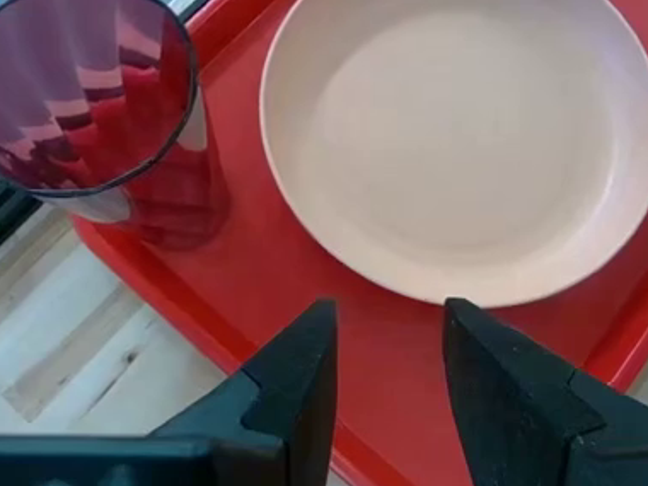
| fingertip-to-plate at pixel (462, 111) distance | 28.8cm |
